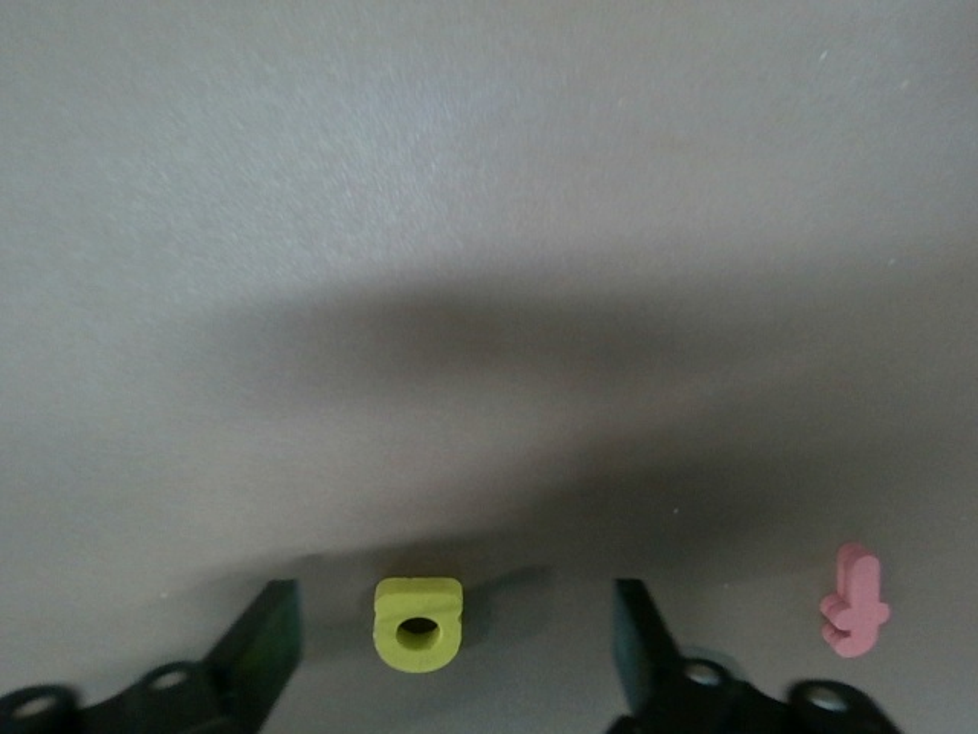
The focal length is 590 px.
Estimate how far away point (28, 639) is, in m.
0.16
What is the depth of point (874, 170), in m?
0.16
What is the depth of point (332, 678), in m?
0.17
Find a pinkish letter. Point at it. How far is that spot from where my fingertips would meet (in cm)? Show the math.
Where the fingertips would meet: pixel (456, 597), depth ≈ 16.4 cm
Pinkish letter: pixel (856, 601), depth ≈ 17.6 cm
Forward = object depth − fingertip depth = 17.6 − 16.4 = 1.2 cm
Right of the fingertips ≈ 11.9 cm
Down from the fingertips ≈ 0.6 cm
Distance = √(forward² + right² + down²) = √(1.2² + 11.9² + 0.6²) = 12.0 cm
